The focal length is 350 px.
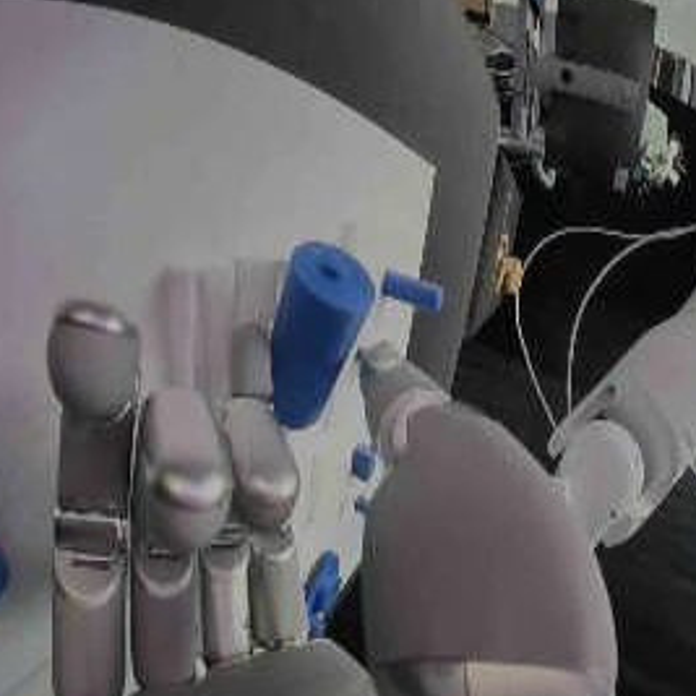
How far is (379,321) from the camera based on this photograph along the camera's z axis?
25.8 centimetres

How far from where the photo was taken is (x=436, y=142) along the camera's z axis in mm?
308

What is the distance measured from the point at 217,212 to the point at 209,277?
0.75 inches

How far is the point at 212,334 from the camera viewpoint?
0.127m

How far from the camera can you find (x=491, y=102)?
47.9cm

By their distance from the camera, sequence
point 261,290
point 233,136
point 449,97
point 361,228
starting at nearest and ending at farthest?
1. point 233,136
2. point 261,290
3. point 361,228
4. point 449,97

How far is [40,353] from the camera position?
7.1 cm

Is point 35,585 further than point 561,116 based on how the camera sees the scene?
No

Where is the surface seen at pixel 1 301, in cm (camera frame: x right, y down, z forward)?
(-8.4, -1.5, 6.0)

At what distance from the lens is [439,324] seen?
0.472 meters

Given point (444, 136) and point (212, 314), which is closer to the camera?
point (212, 314)

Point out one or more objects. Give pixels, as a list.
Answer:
- short blue peg (316,329)

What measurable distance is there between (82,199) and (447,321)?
48.2cm

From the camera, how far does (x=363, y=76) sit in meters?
0.186

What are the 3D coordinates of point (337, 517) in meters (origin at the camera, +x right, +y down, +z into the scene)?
(-0.008, 0.119, 0.291)

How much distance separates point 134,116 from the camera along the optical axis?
0.084 metres

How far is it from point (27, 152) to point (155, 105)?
0.040 meters

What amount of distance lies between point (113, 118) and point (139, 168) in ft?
0.048
